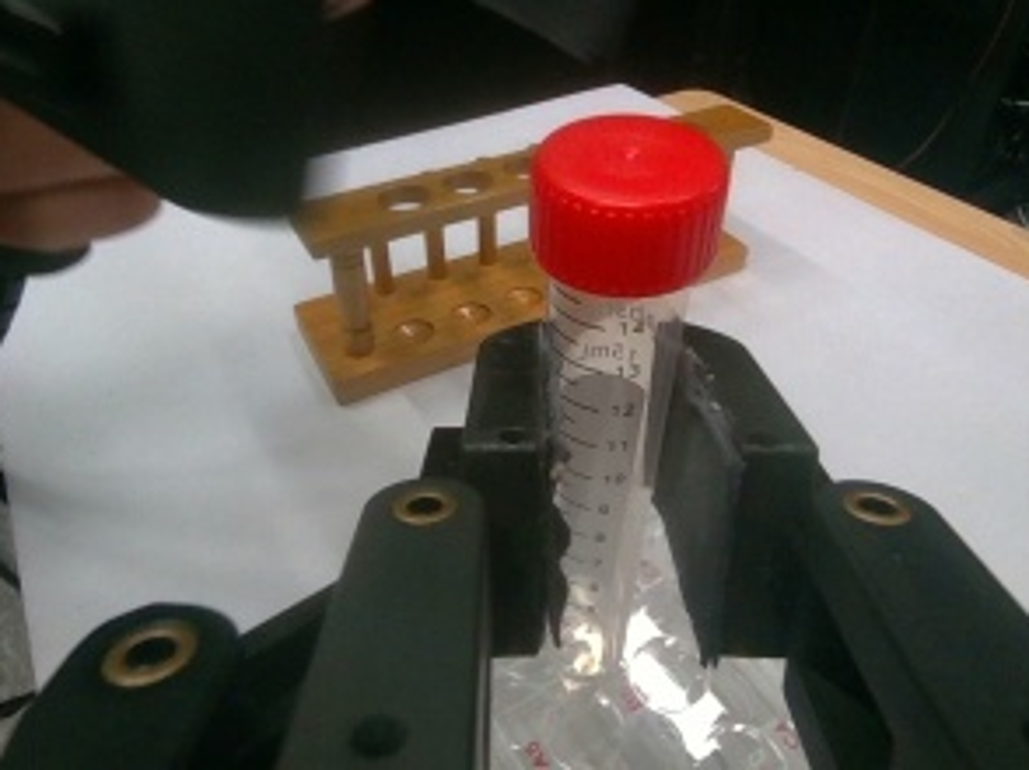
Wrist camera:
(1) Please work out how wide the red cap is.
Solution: About 17 mm
